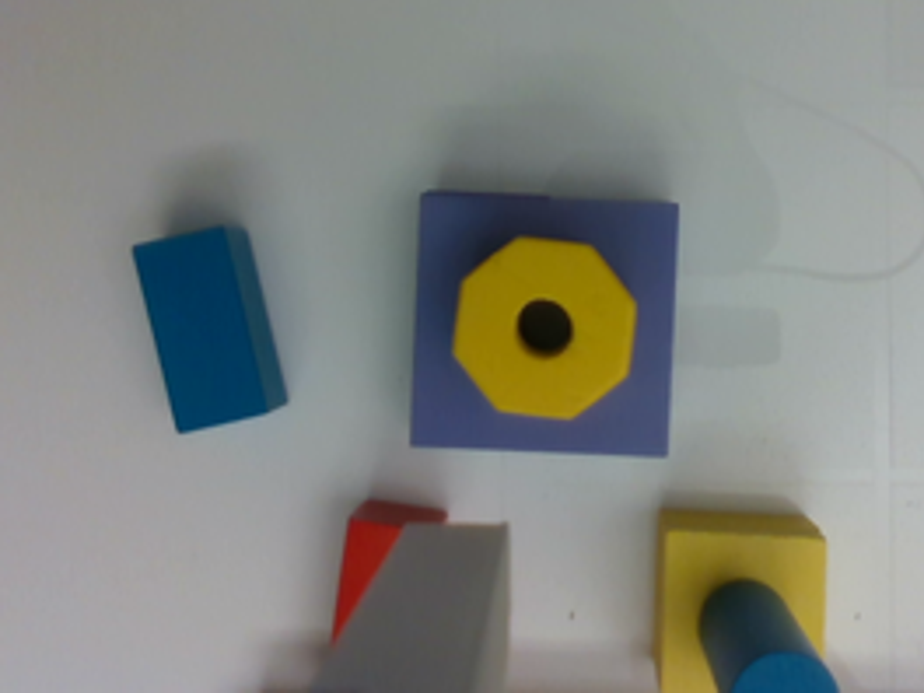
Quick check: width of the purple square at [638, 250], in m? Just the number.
0.079

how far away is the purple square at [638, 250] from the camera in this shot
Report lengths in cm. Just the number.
33.1

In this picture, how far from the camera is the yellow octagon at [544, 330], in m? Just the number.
0.321

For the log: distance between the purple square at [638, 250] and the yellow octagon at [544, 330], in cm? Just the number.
3.9

